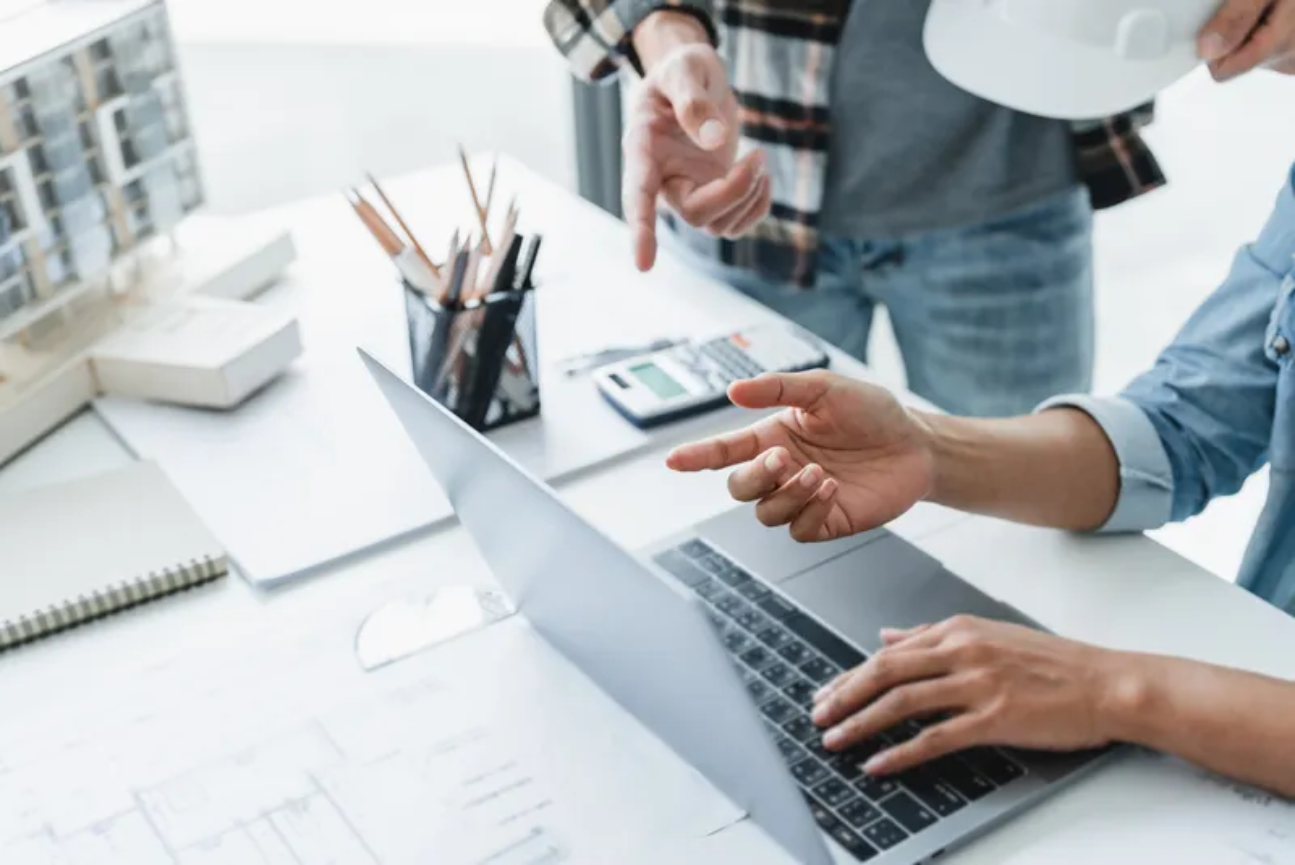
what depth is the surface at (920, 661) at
1.16 m
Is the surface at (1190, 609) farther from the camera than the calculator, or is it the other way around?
the calculator
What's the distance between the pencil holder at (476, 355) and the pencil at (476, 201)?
0.10 m
